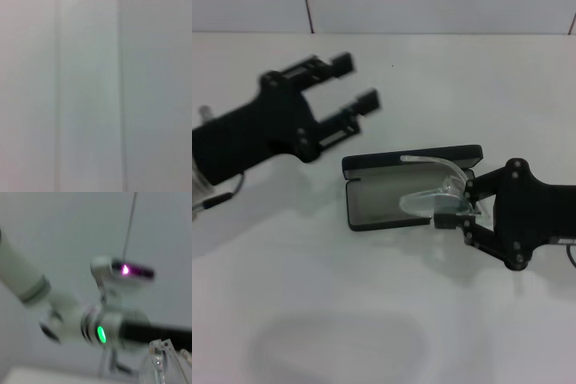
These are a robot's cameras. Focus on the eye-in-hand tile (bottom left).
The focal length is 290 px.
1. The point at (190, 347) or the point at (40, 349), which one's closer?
The point at (190, 347), by the look of it.
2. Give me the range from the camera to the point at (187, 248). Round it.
Maybe 75 centimetres.
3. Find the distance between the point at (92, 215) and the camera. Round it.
That's 72 centimetres.
